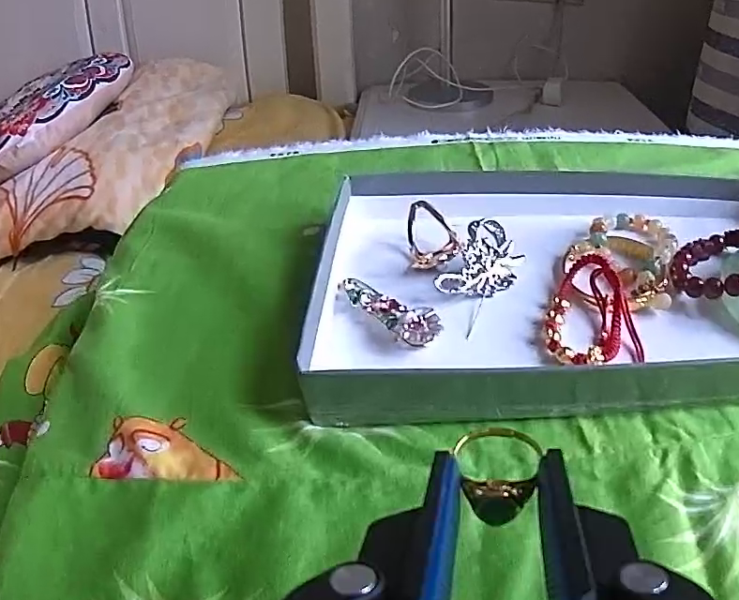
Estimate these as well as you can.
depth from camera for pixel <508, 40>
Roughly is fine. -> I'd say 101 centimeters.
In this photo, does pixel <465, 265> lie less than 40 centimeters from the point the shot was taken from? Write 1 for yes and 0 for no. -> 1
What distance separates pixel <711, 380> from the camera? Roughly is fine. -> 21 centimeters.
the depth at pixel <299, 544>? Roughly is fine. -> The depth is 20 centimeters.
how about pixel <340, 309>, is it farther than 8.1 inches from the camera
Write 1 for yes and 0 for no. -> 1
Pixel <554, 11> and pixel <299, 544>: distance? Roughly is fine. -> About 106 centimeters, straight-line.
